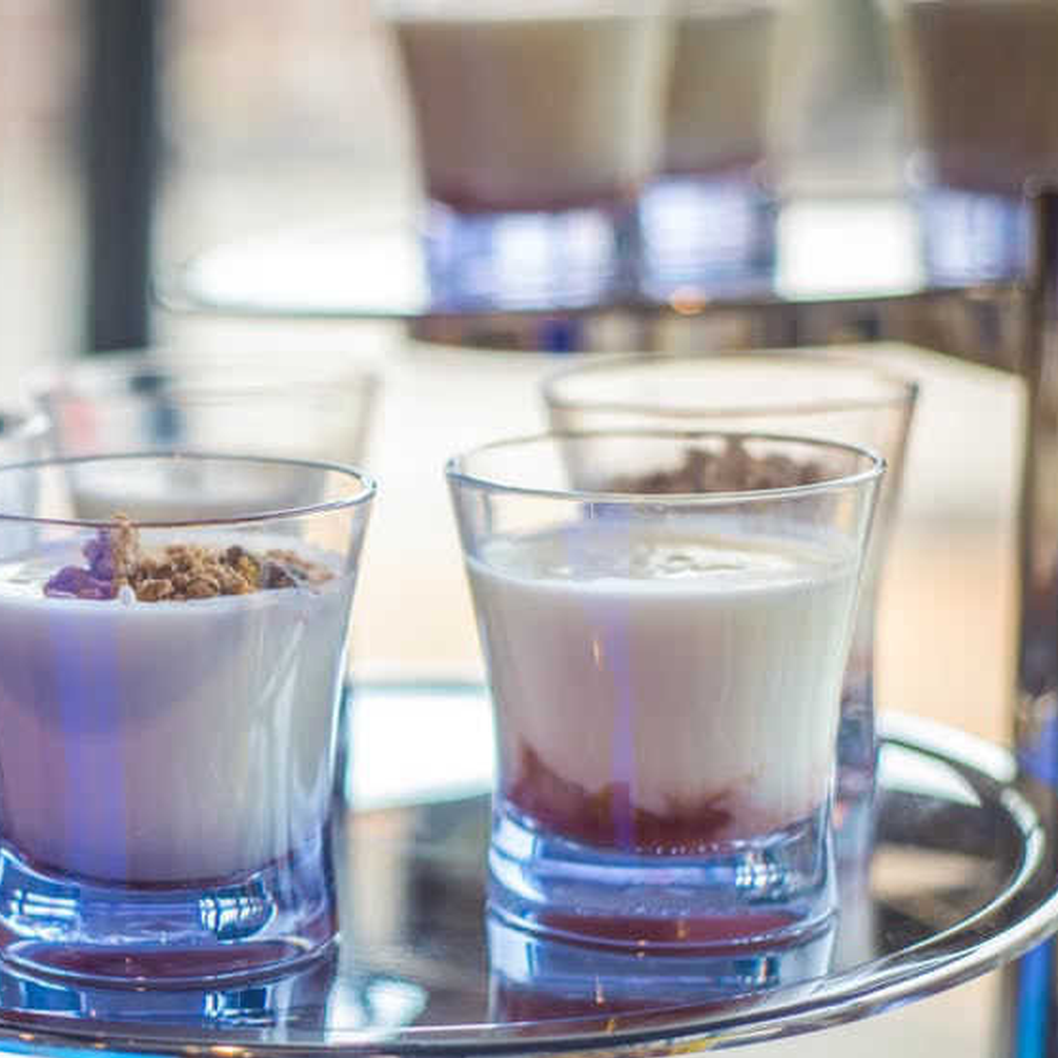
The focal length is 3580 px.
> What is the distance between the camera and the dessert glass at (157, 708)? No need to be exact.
About 54 centimeters
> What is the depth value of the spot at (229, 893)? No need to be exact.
About 55 centimeters
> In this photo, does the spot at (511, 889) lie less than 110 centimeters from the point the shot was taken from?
Yes
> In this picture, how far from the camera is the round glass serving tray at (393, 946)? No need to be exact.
About 55 centimeters
